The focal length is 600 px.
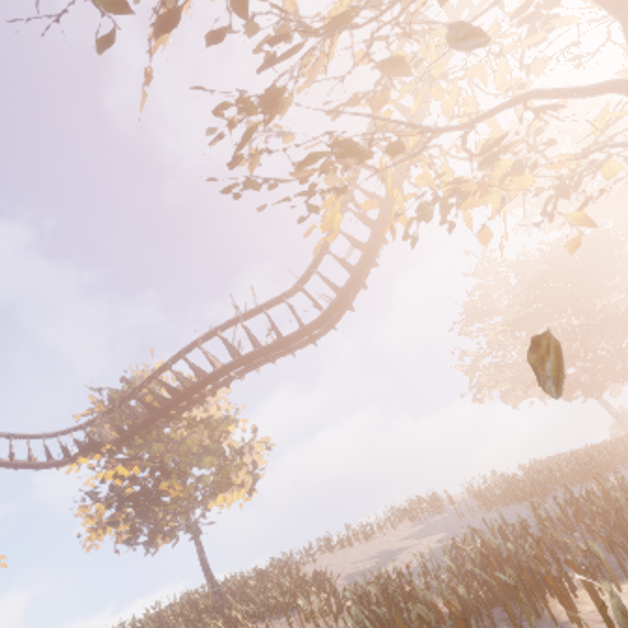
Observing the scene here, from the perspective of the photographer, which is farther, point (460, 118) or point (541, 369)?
point (460, 118)

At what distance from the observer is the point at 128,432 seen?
24341 mm

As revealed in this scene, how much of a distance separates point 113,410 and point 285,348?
930cm

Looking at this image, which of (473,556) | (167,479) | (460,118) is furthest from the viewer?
(167,479)

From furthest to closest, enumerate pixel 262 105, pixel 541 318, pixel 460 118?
pixel 541 318 → pixel 460 118 → pixel 262 105

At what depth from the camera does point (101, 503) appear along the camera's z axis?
24389mm

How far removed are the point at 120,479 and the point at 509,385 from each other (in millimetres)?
34375

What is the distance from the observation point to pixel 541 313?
36613 mm

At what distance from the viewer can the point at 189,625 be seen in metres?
26.2

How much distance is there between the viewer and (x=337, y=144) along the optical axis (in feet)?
25.5

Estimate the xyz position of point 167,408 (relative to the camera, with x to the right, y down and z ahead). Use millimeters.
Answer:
(-5846, 3730, 22434)

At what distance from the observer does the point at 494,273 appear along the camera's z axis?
183 feet

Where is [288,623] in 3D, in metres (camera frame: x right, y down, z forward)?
(-0.94, 9.92, 18.69)

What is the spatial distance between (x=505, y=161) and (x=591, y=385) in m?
31.1

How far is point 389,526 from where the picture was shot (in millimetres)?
39548

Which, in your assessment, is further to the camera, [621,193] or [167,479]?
[621,193]

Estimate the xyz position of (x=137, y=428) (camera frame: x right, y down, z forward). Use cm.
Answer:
(-753, 487, 2389)

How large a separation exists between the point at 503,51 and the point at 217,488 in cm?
2022

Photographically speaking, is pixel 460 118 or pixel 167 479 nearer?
pixel 460 118

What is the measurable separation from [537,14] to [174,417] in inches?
748

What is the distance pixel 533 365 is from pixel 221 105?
5976 millimetres

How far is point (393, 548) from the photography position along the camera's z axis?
2948 centimetres

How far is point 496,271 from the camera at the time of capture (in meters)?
55.1
